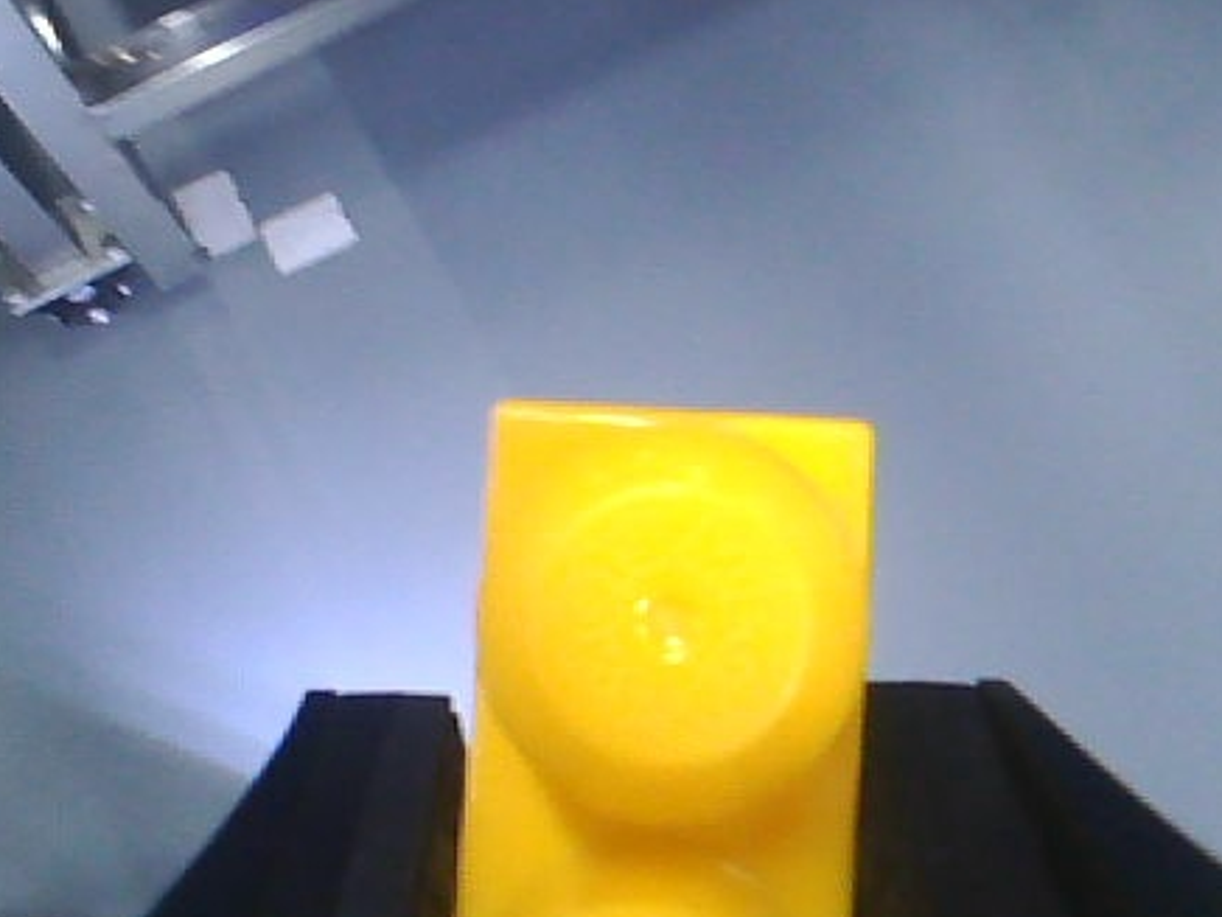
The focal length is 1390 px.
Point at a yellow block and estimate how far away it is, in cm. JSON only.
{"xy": [671, 607], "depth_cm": 10.7}
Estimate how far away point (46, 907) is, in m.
1.012
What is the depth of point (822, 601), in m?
0.109
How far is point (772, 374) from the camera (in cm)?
116.0
